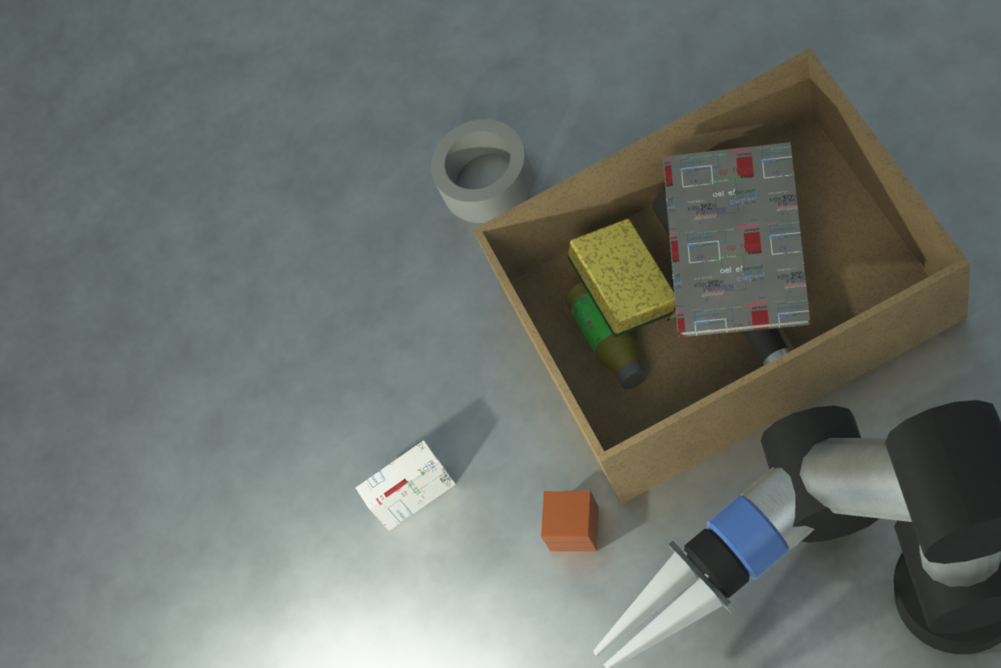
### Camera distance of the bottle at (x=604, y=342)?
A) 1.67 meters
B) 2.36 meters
A

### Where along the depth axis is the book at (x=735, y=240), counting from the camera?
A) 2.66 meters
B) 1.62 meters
B

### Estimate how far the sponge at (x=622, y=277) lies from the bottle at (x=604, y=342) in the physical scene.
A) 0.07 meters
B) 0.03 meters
A

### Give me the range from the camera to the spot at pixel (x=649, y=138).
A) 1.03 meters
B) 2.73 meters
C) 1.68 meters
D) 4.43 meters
C

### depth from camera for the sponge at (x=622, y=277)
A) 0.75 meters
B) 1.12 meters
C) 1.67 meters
C

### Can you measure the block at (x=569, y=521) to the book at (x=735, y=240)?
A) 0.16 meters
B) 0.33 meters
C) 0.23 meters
B

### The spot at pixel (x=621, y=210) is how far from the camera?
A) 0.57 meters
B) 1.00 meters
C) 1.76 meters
C

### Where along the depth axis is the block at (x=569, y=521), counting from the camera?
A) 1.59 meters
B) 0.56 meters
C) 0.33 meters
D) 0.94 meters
A

